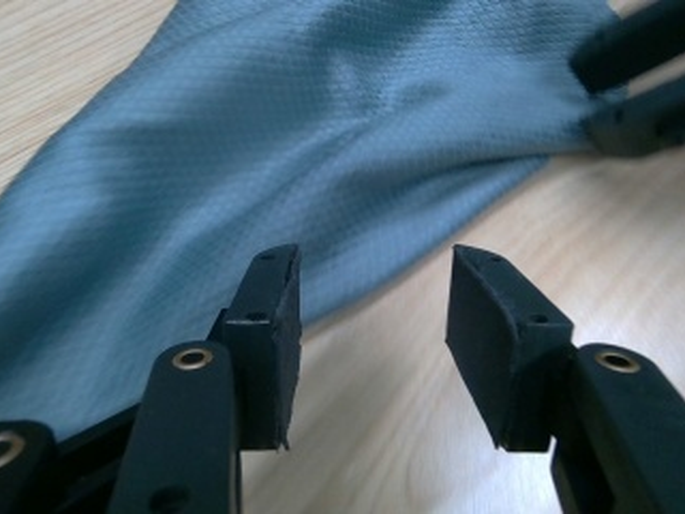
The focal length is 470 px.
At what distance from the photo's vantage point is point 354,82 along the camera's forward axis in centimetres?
15.5

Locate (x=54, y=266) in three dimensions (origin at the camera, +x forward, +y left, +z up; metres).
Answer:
(0.113, 0.072, -0.002)

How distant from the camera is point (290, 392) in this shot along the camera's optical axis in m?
0.083

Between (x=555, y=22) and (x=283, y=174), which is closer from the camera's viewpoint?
(x=283, y=174)

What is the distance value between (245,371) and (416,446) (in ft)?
0.208

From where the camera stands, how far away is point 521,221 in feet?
0.490

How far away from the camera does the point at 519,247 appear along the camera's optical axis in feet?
0.476

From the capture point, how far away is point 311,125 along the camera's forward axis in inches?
5.81

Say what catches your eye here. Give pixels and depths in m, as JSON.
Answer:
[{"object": "cloth", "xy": [302, 129], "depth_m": 0.147}]

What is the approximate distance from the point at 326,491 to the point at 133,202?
89mm

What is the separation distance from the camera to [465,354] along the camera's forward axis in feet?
0.298

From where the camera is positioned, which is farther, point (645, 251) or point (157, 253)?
point (645, 251)

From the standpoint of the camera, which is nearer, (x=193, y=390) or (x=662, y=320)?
(x=193, y=390)

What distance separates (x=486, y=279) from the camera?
84mm

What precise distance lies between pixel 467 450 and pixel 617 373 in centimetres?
6.2

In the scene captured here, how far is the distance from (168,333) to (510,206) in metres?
0.110

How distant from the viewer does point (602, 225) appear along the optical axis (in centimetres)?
15.2

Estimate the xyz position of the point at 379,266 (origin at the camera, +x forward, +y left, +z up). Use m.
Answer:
(0.137, -0.011, -0.003)
